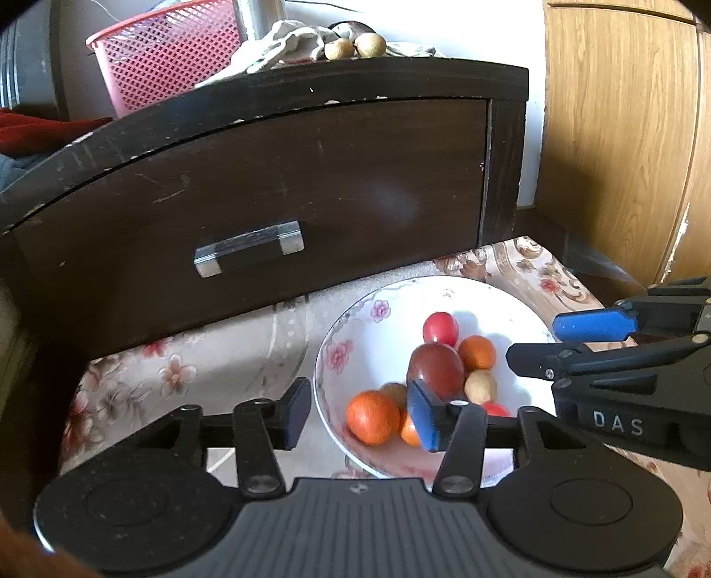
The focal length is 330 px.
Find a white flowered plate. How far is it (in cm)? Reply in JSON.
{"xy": [369, 346], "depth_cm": 27.4}
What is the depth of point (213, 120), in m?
0.19
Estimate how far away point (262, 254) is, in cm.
26.0
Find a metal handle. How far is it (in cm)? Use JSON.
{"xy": [285, 233], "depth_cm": 25.6}
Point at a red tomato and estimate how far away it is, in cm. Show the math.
Location: (440, 328)
Opposite edges: (423, 325), (458, 331)
Size in pixels = √((458 - 423)² + (331 - 325)²) = 36 px
Actual size ≈ 2.8 cm
Distance = focal length · actual size / size in pixels = 330 · 2.8 / 36 = 25.7 cm
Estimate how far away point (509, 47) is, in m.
0.54
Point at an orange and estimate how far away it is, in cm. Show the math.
Location: (371, 412)
Opposite edges: (353, 397), (391, 435)
Size in pixels = √((391 - 353)² + (435 - 397)²) = 54 px
Actual size ≈ 3.4 cm
Distance = focal length · actual size / size in pixels = 330 · 3.4 / 54 = 20.8 cm
